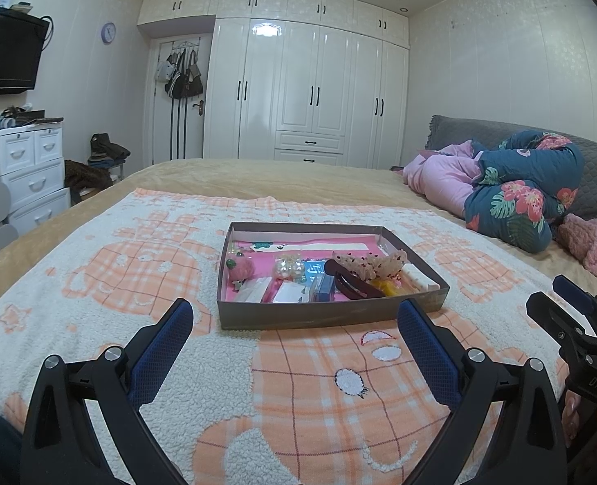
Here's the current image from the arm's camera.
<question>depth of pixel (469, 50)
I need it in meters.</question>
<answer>around 1.405 meters</answer>
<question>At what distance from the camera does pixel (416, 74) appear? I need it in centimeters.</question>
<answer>around 229.9 centimeters</answer>
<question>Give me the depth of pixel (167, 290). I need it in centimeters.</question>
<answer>around 29.2 centimeters</answer>
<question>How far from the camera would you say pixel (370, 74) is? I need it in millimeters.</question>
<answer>around 2421 millimeters</answer>
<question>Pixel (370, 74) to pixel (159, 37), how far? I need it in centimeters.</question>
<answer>around 281.6 centimeters</answer>
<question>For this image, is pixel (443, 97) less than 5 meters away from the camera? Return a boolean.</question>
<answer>true</answer>
